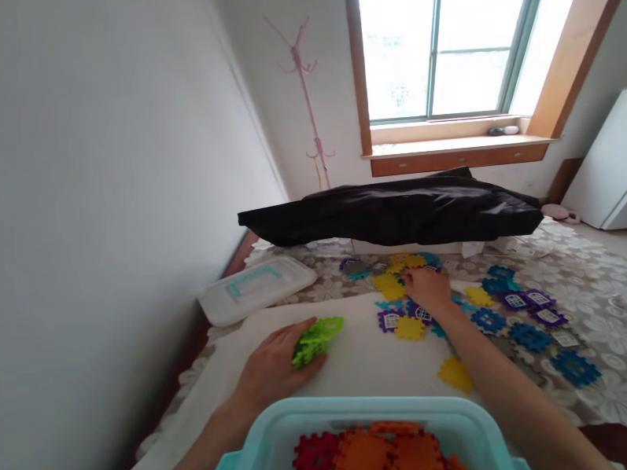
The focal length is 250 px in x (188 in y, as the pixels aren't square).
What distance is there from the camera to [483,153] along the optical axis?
68.60 inches

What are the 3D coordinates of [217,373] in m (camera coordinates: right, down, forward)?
(-0.150, 0.299, 0.450)

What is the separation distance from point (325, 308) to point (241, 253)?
0.406m

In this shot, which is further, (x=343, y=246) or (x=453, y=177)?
(x=343, y=246)

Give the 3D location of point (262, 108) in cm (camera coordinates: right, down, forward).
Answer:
(-26.5, -93.1, 148.0)

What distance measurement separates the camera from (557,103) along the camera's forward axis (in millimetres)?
1517

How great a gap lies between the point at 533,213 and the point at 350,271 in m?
0.455

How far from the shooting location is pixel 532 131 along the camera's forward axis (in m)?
1.831

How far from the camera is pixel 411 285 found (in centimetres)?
47.4

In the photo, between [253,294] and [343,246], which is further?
[343,246]

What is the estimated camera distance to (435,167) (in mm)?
1872

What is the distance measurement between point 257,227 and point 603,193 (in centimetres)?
263.5

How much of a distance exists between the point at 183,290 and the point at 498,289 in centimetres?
72.3

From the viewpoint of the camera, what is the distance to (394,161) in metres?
1.886

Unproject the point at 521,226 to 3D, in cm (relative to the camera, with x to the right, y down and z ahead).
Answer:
(45.7, -2.5, 46.6)

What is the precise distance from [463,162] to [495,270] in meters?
1.723

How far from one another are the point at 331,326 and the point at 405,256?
30.0cm

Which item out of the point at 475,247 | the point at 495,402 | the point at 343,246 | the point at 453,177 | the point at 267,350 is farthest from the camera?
the point at 343,246

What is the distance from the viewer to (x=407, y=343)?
0.415m

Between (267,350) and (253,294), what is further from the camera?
(253,294)

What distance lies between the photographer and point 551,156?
1855mm

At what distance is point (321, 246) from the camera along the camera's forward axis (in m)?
0.780

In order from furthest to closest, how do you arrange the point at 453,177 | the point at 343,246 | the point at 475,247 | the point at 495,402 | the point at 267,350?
the point at 343,246 → the point at 453,177 → the point at 475,247 → the point at 267,350 → the point at 495,402
